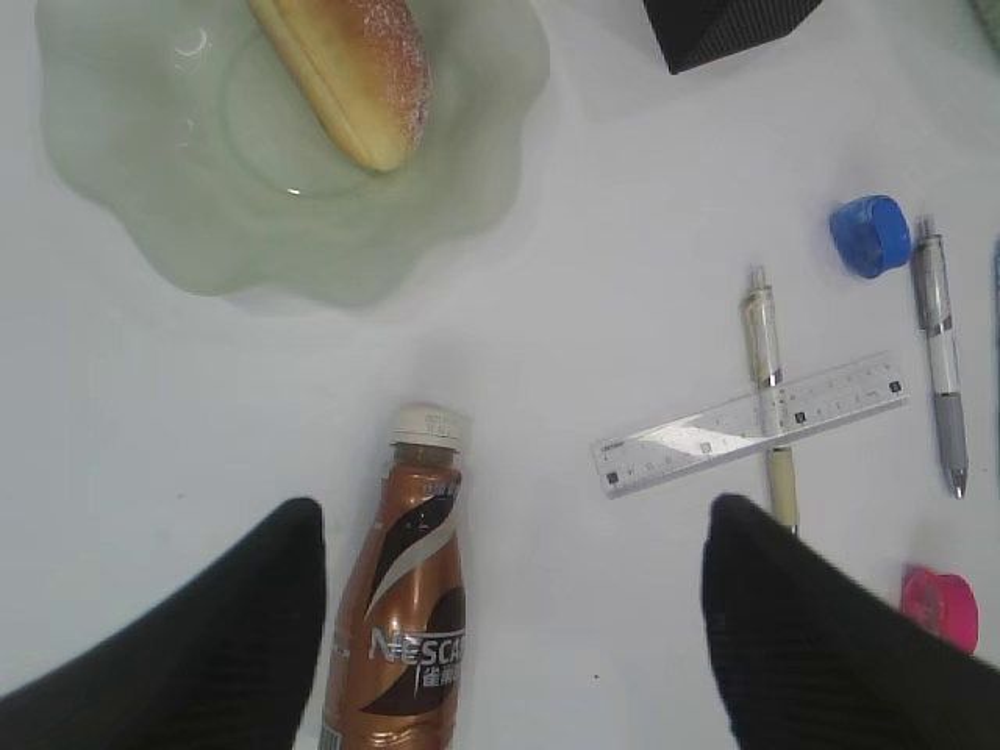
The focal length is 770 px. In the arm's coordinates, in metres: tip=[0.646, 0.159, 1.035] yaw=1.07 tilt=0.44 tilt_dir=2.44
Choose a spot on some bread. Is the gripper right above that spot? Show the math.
Bread: pixel (352, 53)
Spot straight below the gripper: (460, 451)
Gap right in the image ≈ -0.049 m
Gap up in the image ≈ 0.174 m
Image right, in the arm's axes = (cos(yaw), sin(yaw)) = (cos(1.07), sin(1.07)) = (0.480, 0.877)
Image up, in the arm's axes = (-sin(yaw), cos(yaw)) = (-0.877, 0.480)
Move = gap right × image right + gap up × image up = -0.049 × (0.480, 0.877) + 0.174 × (-0.877, 0.480) = (-0.176, 0.041) m
New position = tip + move = (0.646, 0.159) + (-0.176, 0.041) = (0.470, 0.200) m
Distance to move = √((-0.176)² + 0.041²) = 0.181 m
Lined up (within 0.02 m)? 0.181 ≥ 0.02, so no
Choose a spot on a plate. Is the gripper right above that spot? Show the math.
Plate: pixel (178, 124)
Spot straight below the gripper: (460, 451)
Gap right in the image ≈ -0.136 m
Gap up in the image ≈ 0.156 m
Image right, in the arm's axes = (cos(yaw), sin(yaw)) = (cos(1.07), sin(1.07)) = (0.480, 0.877)
Image up, in the arm's axes = (-sin(yaw), cos(yaw)) = (-0.877, 0.480)
Move = gap right × image right + gap up × image up = -0.136 × (0.480, 0.877) + 0.156 × (-0.877, 0.480) = (-0.202, -0.044) m
New position = tip + move = (0.646, 0.159) + (-0.202, -0.044) = (0.444, 0.115) m
Distance to move = √((-0.202)² + (-0.044)²) = 0.207 m
Lined up (within 0.02 m)? 0.207 ≥ 0.02, so no
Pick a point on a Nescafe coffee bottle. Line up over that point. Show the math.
Nescafe coffee bottle: pixel (400, 617)
Spot straight below the gripper: (460, 451)
Gap right in the image ≈ -0.026 m
Gap up in the image ≈ -0.068 m
Image right, in the arm's axes = (cos(yaw), sin(yaw)) = (cos(1.07), sin(1.07)) = (0.480, 0.877)
Image up, in the arm's axes = (-sin(yaw), cos(yaw)) = (-0.877, 0.480)
Move = gap right × image right + gap up × image up = -0.026 × (0.480, 0.877) + (-0.068) × (-0.877, 0.480) = (0.047, -0.055) m
New position = tip + move = (0.646, 0.159) + (0.047, -0.055) = (0.693, 0.104) m
Distance to move = √(0.047² + (-0.055)²) = 0.072 m
Already lined up (within 0.02 m)? 0.072 ≥ 0.02, so no
